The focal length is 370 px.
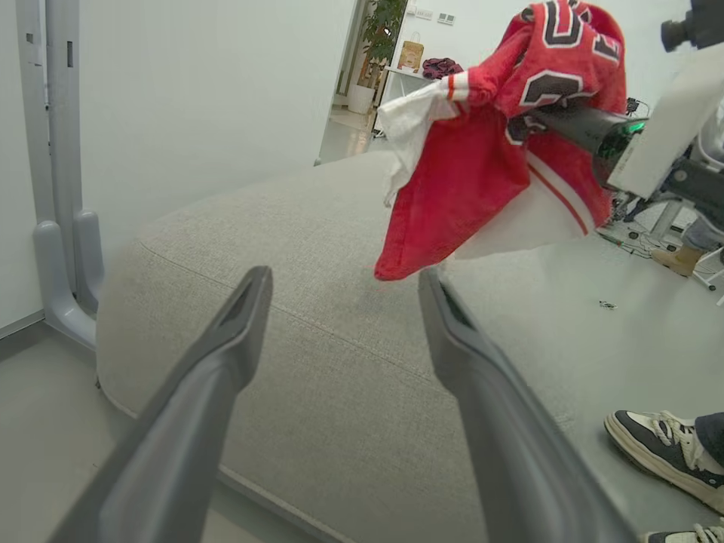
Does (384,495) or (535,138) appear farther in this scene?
(384,495)

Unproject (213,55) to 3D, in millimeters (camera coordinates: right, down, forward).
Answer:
(-301, -440, 706)

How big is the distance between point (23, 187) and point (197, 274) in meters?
0.347

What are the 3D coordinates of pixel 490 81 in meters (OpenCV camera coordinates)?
(0.082, -0.121, 0.235)

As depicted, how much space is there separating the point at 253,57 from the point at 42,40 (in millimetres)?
478

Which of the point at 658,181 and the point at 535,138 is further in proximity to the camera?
the point at 535,138

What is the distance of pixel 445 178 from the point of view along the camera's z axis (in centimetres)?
28.6

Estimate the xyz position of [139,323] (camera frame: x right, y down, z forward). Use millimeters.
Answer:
(-239, 56, 379)

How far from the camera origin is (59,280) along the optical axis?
565 millimetres

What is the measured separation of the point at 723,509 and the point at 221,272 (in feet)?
3.373

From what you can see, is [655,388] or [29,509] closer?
[29,509]

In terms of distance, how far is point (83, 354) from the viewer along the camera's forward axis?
0.608m

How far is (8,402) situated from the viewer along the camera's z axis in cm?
49.6

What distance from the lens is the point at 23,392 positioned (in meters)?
0.516

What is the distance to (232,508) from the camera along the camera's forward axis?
0.484 m

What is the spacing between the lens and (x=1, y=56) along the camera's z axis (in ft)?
1.278

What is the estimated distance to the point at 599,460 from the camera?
79.5 cm

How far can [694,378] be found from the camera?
1.311 m

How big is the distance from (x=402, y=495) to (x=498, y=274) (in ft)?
0.952

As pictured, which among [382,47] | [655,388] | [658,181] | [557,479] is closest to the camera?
[557,479]

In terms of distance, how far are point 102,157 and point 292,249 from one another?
1.386 feet

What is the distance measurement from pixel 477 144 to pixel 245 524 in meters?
0.525

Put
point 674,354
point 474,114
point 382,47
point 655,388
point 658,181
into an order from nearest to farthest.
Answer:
point 658,181, point 474,114, point 655,388, point 674,354, point 382,47
